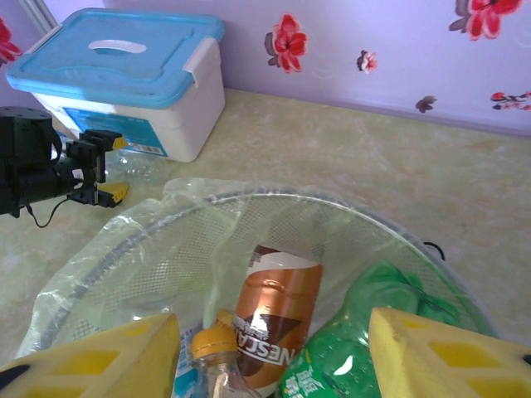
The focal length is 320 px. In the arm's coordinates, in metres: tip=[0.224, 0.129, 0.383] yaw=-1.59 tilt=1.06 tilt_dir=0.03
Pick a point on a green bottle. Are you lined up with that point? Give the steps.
Green bottle: pixel (351, 340)
Going straight down, the gripper lands at: (293, 378)
Offset right in the picture ≈ 0.034 m
Offset up in the picture ≈ 0.016 m
Picture right, in the arm's axes = (cos(yaw), sin(yaw)) = (cos(-1.59), sin(-1.59)) = (-0.019, -1.000)
Picture up, in the arm's axes = (-sin(yaw), cos(yaw)) = (1.000, -0.019)
Move = offset right × picture right + offset up × picture up = 0.034 × (-0.019, -1.000) + 0.016 × (1.000, -0.019) = (0.015, -0.034) m
Goal = tip + move = (0.224, 0.129) + (0.015, -0.034) = (0.239, 0.095) m
Distance to move = √(0.015² + (-0.034)²) = 0.037 m
Lined up (within 0.02 m)? 0.037 ≥ 0.02, so no
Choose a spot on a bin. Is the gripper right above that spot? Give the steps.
Bin: pixel (149, 240)
Going straight down, the gripper lands at: (293, 378)
Offset right in the picture ≈ -0.092 m
Offset up in the picture ≈ 0.081 m
Picture right, in the arm's axes = (cos(yaw), sin(yaw)) = (cos(-1.59), sin(-1.59)) = (-0.019, -1.000)
Picture up, in the arm's axes = (-sin(yaw), cos(yaw)) = (1.000, -0.019)
Move = offset right × picture right + offset up × picture up = -0.092 × (-0.019, -1.000) + 0.081 × (1.000, -0.019) = (0.083, 0.090) m
Goal = tip + move = (0.224, 0.129) + (0.083, 0.090) = (0.307, 0.219) m
Distance to move = √(0.083² + 0.090²) = 0.122 m
Lined up (within 0.02 m)? 0.122 ≥ 0.02, so no
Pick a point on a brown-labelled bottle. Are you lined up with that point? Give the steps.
Brown-labelled bottle: pixel (278, 303)
Going straight down, the gripper lands at: (293, 378)
Offset right in the picture ≈ -0.009 m
Offset up in the picture ≈ 0.048 m
Picture right, in the arm's axes = (cos(yaw), sin(yaw)) = (cos(-1.59), sin(-1.59)) = (-0.019, -1.000)
Picture up, in the arm's axes = (-sin(yaw), cos(yaw)) = (1.000, -0.019)
Move = offset right × picture right + offset up × picture up = -0.009 × (-0.019, -1.000) + 0.048 × (1.000, -0.019) = (0.048, 0.008) m
Goal = tip + move = (0.224, 0.129) + (0.048, 0.008) = (0.272, 0.137) m
Distance to move = √(0.048² + 0.008²) = 0.049 m
Lined up (within 0.02 m)? 0.049 ≥ 0.02, so no
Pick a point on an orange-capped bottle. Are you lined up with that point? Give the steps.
Orange-capped bottle: pixel (214, 342)
Going straight down, the gripper lands at: (293, 378)
Offset right in the picture ≈ -0.051 m
Offset up in the picture ≈ 0.023 m
Picture right, in the arm's axes = (cos(yaw), sin(yaw)) = (cos(-1.59), sin(-1.59)) = (-0.019, -1.000)
Picture up, in the arm's axes = (-sin(yaw), cos(yaw)) = (1.000, -0.019)
Move = offset right × picture right + offset up × picture up = -0.051 × (-0.019, -1.000) + 0.023 × (1.000, -0.019) = (0.024, 0.051) m
Goal = tip + move = (0.224, 0.129) + (0.024, 0.051) = (0.248, 0.180) m
Distance to move = √(0.024² + 0.051²) = 0.056 m
Lined up (within 0.02 m)? 0.056 ≥ 0.02, so no
